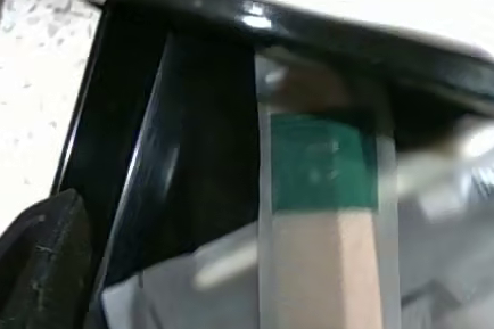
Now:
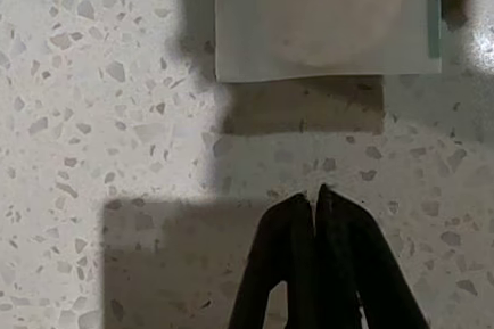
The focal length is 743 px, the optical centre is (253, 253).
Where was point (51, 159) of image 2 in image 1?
out of view
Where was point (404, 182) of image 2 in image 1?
out of view
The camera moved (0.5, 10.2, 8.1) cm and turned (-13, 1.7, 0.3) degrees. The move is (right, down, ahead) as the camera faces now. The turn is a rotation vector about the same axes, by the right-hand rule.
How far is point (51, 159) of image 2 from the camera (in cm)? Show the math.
Same point in image 1: out of view, so can't triangulate
Depth by eye ≈ 18.7 cm
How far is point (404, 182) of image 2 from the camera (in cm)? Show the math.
Same point in image 1: out of view, so can't triangulate
Depth by eye ≈ 17.0 cm
